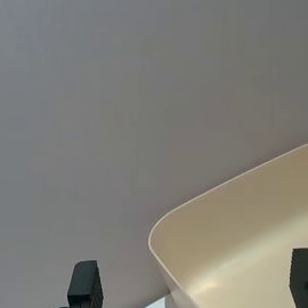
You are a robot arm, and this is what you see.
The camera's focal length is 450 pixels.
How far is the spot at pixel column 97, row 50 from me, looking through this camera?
about 13.8 inches
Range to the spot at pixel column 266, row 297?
about 14.5 inches
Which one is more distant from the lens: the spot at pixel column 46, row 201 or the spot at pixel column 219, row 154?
the spot at pixel column 219, row 154
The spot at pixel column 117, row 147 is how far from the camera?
about 14.7 inches
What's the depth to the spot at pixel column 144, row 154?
about 15.2 inches
